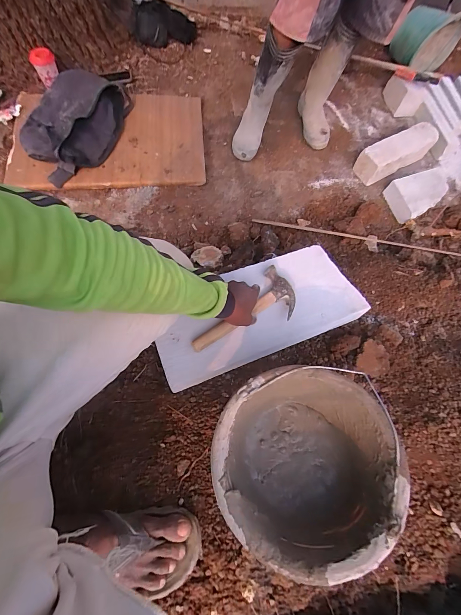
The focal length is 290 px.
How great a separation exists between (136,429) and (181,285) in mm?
339

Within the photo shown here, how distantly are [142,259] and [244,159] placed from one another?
0.930 metres

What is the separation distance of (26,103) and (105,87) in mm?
370

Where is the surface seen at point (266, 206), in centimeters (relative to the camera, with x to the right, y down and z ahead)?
(13.3, -37.2, 106.6)

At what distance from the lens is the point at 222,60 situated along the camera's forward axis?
136.9 centimetres

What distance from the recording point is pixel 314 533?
1.322 ft

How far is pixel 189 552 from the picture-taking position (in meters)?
0.445

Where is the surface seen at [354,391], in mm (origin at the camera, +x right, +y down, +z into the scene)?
(184, 124, 430)

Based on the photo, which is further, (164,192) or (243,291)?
(164,192)

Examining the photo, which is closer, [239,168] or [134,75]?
[239,168]

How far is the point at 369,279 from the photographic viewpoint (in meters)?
0.831

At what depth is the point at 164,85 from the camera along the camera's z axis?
1.335m

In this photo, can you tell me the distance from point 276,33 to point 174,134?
1.577 ft

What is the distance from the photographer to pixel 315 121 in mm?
1138

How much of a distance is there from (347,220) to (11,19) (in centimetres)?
146.4

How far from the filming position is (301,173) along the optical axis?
1129 mm

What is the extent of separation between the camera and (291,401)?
506mm

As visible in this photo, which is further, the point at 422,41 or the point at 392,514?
the point at 422,41

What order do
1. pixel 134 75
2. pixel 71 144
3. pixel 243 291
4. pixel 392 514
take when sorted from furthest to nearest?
pixel 134 75
pixel 71 144
pixel 243 291
pixel 392 514

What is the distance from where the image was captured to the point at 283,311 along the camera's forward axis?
634mm

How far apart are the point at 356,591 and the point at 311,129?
1381mm

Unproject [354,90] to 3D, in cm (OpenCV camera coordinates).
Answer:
(57.1, -100.0, 133.3)

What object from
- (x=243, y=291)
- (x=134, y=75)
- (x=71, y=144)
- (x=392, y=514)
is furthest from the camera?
(x=134, y=75)
